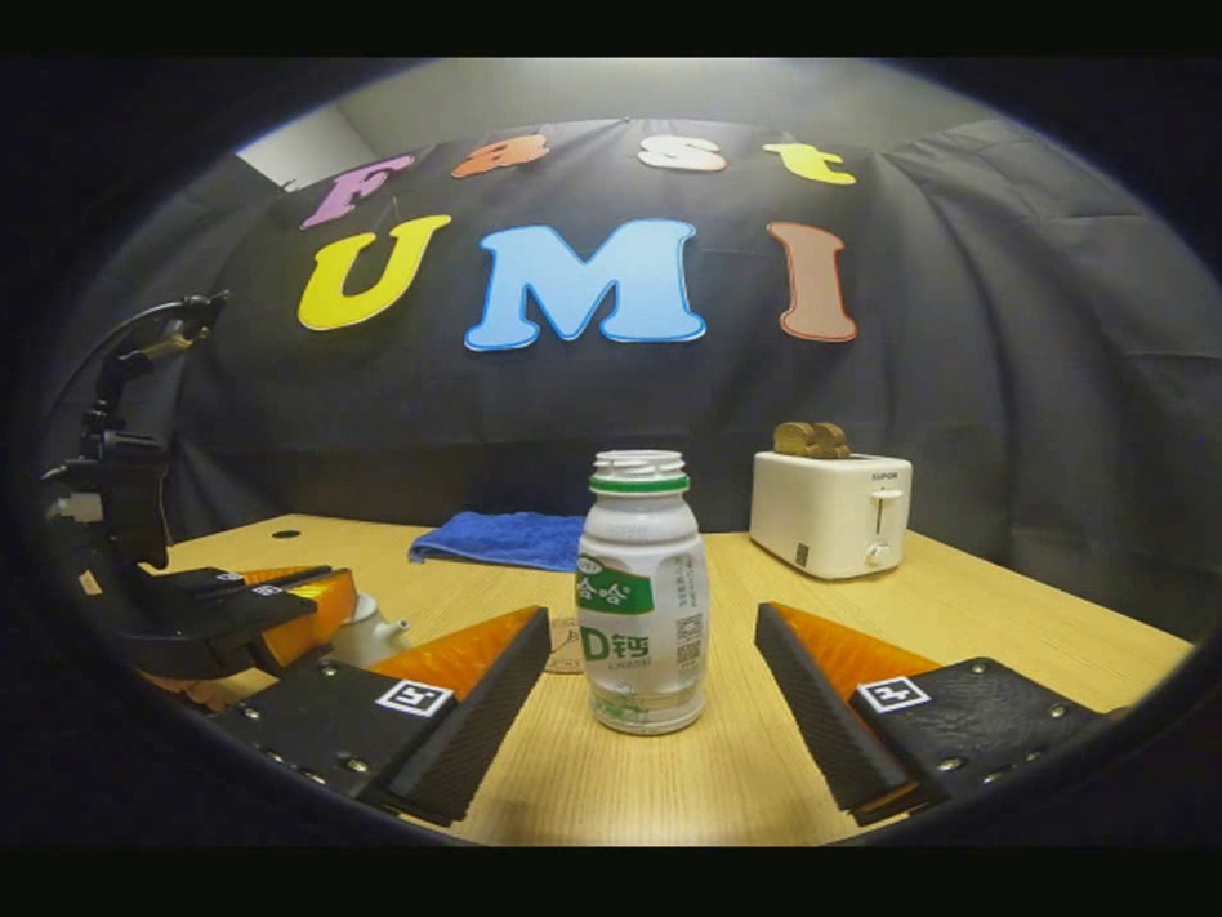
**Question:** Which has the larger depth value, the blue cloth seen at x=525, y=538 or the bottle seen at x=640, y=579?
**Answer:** the blue cloth

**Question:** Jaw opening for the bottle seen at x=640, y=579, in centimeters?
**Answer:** about 5.5 cm

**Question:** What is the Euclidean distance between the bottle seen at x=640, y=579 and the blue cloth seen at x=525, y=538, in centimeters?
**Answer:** about 39.8 cm

